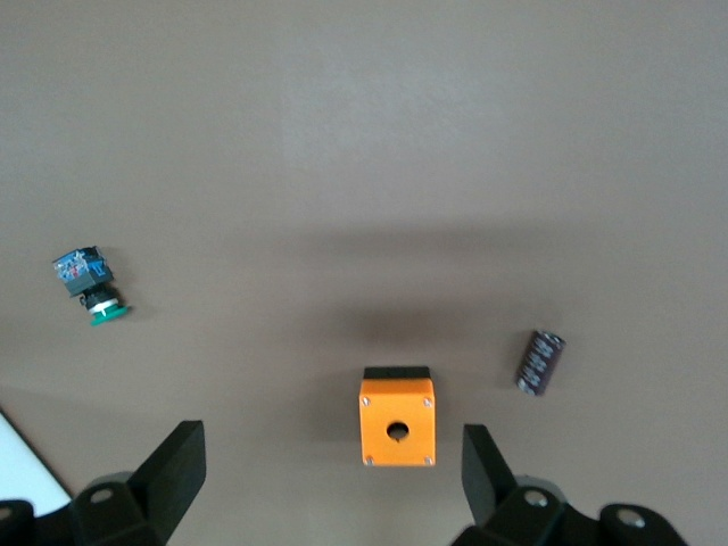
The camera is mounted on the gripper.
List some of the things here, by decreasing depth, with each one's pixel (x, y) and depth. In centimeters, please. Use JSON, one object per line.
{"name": "black cylindrical capacitor", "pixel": [544, 350], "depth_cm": 44.0}
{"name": "orange box", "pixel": [397, 405], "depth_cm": 42.4}

